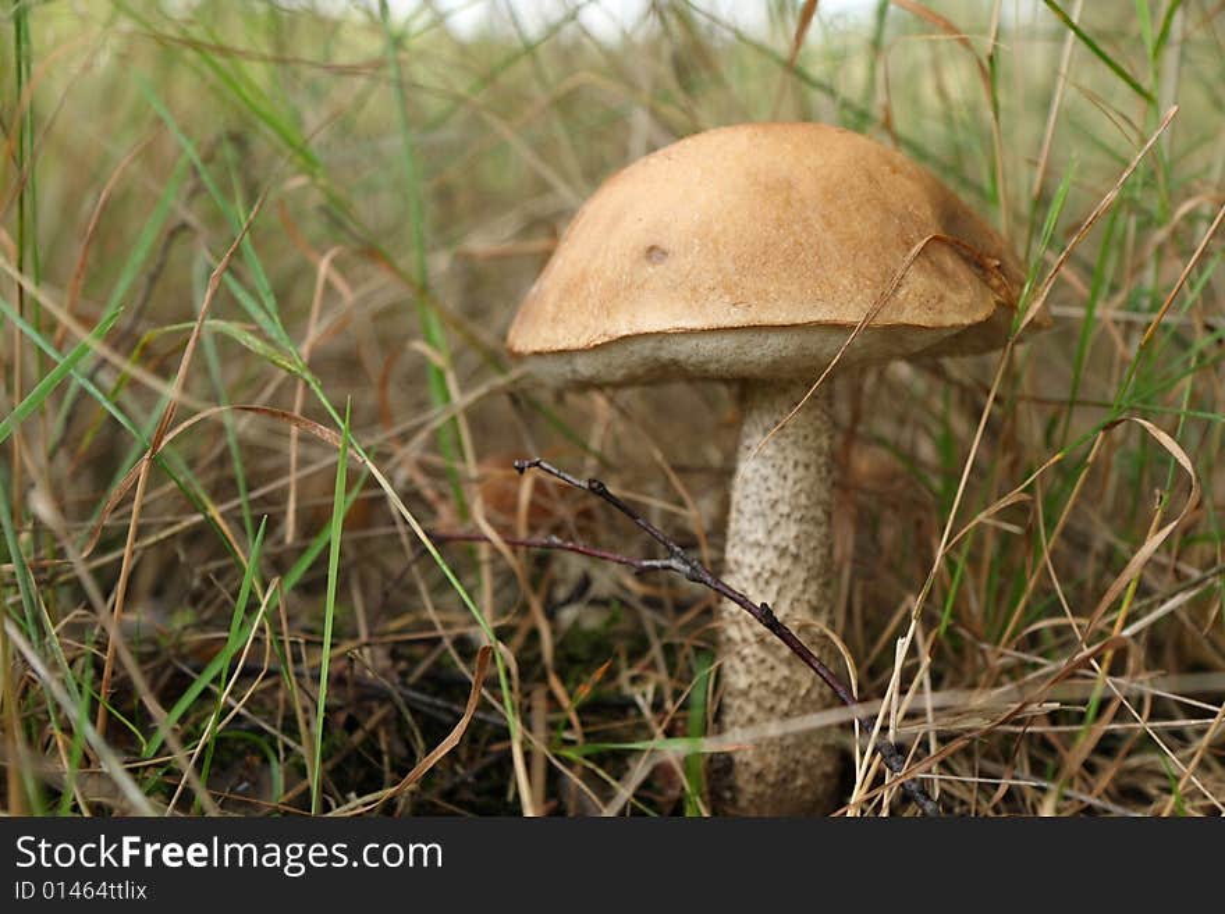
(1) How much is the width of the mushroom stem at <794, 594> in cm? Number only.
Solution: 2.1
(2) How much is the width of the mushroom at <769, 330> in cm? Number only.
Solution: 8.4
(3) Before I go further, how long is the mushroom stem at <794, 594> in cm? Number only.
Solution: 8.4
